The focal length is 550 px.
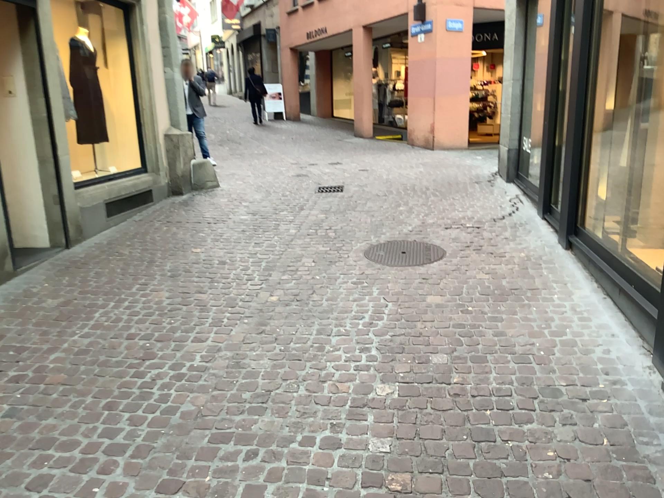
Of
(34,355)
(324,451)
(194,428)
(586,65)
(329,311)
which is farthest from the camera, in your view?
(586,65)

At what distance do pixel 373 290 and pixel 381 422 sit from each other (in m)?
1.58

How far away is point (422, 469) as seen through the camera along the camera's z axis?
2168mm

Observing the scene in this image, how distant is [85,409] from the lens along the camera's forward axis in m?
2.67

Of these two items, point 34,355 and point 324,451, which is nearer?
point 324,451

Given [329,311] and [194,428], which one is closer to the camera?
[194,428]

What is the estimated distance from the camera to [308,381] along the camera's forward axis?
9.36 feet

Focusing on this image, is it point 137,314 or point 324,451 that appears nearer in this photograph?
point 324,451

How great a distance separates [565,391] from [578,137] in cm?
249

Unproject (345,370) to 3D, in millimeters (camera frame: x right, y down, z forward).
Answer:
(99, 649, 2930)

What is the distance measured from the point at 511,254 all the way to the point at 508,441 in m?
2.48

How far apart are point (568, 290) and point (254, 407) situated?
7.56 ft

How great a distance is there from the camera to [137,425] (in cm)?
256

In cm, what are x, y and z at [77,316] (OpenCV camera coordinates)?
(-169, 46, 373)

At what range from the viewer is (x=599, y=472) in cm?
209

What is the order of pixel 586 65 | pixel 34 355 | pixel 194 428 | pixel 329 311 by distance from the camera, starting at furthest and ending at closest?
pixel 586 65 → pixel 329 311 → pixel 34 355 → pixel 194 428

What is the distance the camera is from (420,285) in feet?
13.2

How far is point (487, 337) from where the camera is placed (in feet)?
10.4

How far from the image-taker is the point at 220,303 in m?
3.88

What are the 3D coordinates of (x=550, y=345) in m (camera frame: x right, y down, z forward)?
(1.23, 0.52, 3.01)

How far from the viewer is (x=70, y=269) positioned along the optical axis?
15.1 ft

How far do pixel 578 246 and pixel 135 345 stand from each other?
338 centimetres

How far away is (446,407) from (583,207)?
2.54 m
